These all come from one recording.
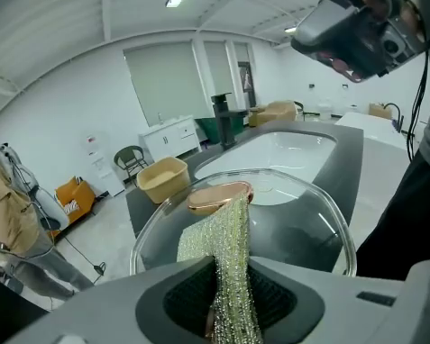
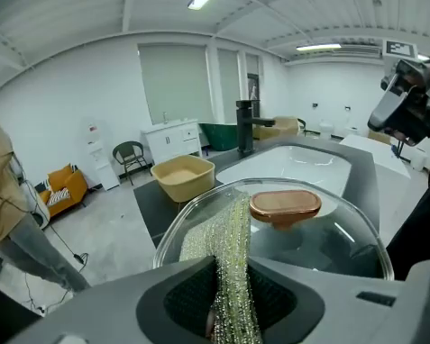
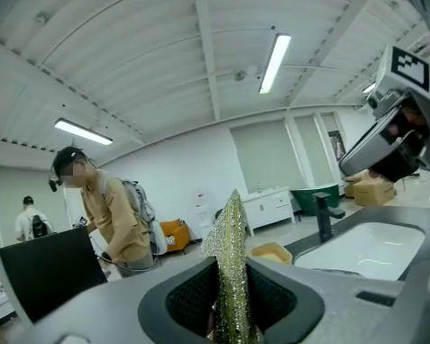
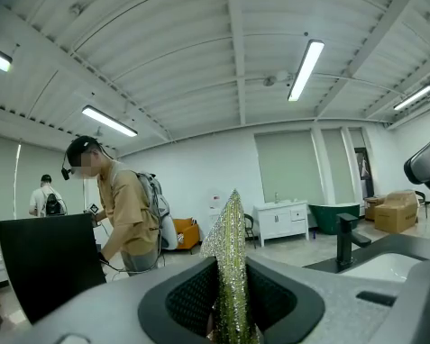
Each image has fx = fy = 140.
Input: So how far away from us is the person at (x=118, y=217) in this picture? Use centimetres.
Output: 70.7
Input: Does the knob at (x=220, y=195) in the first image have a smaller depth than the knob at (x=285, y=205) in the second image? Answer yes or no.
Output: No.
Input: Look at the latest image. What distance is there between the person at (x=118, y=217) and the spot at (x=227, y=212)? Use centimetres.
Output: 87.7
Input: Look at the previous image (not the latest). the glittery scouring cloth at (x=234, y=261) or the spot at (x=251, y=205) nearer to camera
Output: glittery scouring cloth at (x=234, y=261)
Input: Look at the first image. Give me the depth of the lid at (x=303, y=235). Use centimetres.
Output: 14.1
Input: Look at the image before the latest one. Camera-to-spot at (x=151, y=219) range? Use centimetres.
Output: 106.0
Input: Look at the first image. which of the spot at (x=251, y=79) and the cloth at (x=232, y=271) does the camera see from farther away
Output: spot at (x=251, y=79)
